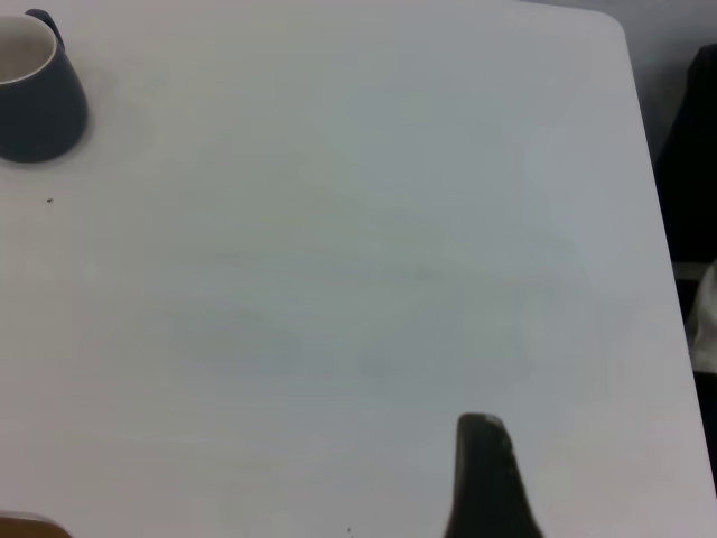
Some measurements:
Q1. Depth to the grey cup at x=34, y=94, please.
(a) 20.3 in (b) 31.7 in (c) 13.0 in (d) 49.4 in
A1. (a) 20.3 in

Q2. How far apart, point to point, are the grey cup at x=34, y=94 and pixel x=287, y=66?
(a) 9.1 in (b) 19.9 in
A2. (a) 9.1 in

Q3. How far away does pixel x=34, y=197 sit from the point where this was shot?
(a) 21.9 in (b) 89.8 in (c) 44.3 in (d) 182.0 in
A3. (a) 21.9 in

Q4. At what distance from the camera does pixel x=634, y=324 appear?
(a) 21.2 in (b) 13.7 in
A4. (a) 21.2 in

Q5. Find the distance between pixel x=86, y=141 and pixel x=22, y=298.
(a) 8.7 in (b) 4.2 in (c) 6.0 in
A5. (c) 6.0 in

Q6. Distance of pixel x=22, y=298 from the lens?
(a) 20.1 in (b) 9.4 in (c) 2.0 in (d) 4.4 in
A6. (a) 20.1 in

Q7. What's the range from the camera to pixel x=169, y=126?
(a) 6.9 in (b) 3.7 in (c) 12.8 in (d) 23.7 in
A7. (d) 23.7 in

Q8. How far into the scene is pixel x=86, y=141, counting from the camera?
(a) 14.7 in (b) 23.1 in
A8. (b) 23.1 in

